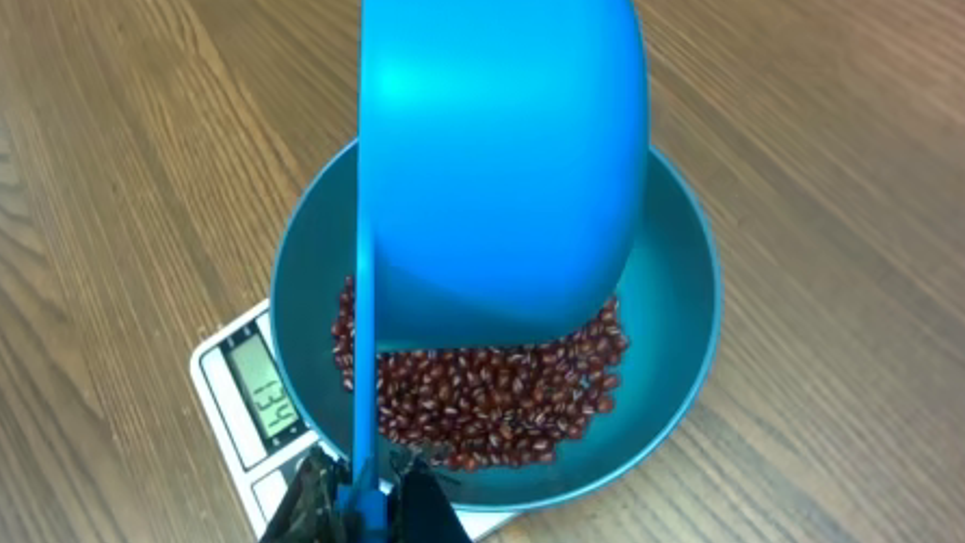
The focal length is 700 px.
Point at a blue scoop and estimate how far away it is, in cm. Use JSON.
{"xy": [505, 68], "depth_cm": 9.7}
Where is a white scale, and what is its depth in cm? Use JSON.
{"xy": [265, 435], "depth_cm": 34.6}
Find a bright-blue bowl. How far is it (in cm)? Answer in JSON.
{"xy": [673, 284], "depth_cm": 27.4}
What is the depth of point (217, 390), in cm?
36.1
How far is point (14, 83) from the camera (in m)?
0.516
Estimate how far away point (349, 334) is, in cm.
30.7
